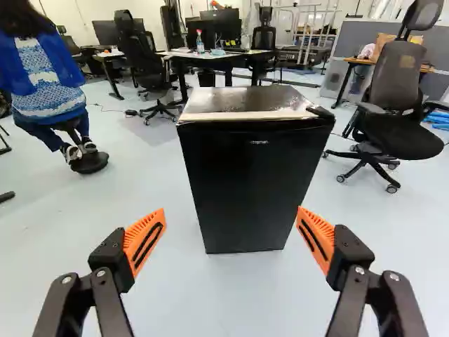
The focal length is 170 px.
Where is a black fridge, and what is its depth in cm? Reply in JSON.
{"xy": [253, 140], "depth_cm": 50.8}
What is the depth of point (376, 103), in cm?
122.9
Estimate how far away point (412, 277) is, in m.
0.856
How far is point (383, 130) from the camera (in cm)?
118.6
